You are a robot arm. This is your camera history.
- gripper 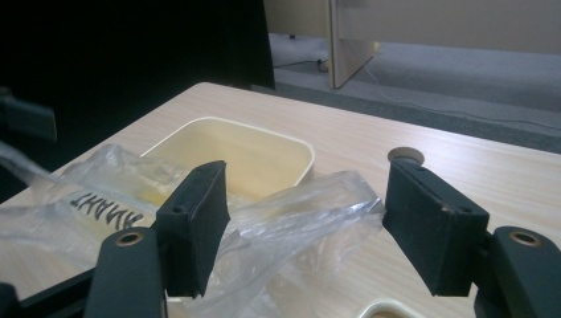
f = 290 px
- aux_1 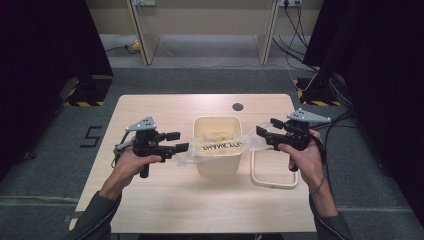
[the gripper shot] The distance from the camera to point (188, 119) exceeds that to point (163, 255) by 21.1 in.
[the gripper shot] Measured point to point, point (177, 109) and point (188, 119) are 2.7 in apart.
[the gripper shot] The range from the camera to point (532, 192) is 13.3 in.
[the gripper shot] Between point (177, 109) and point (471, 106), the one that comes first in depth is point (177, 109).
